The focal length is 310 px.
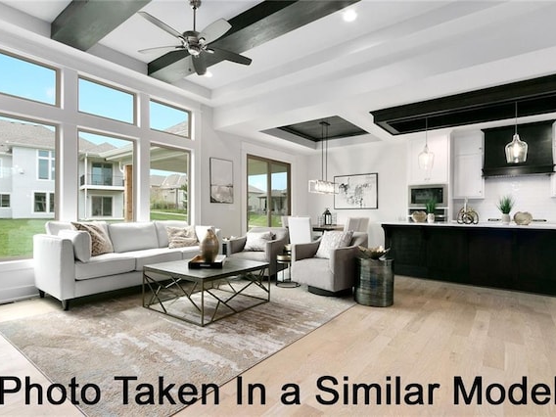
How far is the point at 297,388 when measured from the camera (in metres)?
1.90

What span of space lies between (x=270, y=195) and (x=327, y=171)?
5.73 feet

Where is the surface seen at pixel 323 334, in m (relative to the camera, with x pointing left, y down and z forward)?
(-0.40, 1.10, 2.70)

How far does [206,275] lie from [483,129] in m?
5.85

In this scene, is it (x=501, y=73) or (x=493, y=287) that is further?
(x=493, y=287)

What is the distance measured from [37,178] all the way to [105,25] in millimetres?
2113

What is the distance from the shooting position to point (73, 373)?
2.07 m

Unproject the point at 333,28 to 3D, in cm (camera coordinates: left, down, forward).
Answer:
(-64, -208, 357)

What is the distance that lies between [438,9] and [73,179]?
4.83m

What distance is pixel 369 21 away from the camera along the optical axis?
11.1 ft

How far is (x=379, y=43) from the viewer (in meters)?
3.52

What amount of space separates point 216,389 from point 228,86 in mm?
4678

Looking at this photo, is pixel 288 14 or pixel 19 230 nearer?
pixel 288 14

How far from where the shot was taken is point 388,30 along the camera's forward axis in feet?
11.3

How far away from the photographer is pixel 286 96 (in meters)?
4.90

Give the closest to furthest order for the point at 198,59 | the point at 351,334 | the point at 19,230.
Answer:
the point at 351,334, the point at 198,59, the point at 19,230

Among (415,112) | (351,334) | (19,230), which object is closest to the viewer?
(351,334)

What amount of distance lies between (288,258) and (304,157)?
4761mm

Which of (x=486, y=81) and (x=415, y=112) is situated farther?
(x=415, y=112)

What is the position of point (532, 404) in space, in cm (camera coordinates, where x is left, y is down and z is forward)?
(-145, 112, 174)

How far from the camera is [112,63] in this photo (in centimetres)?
430

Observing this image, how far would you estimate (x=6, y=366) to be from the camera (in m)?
2.18

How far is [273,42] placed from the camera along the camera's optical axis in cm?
391
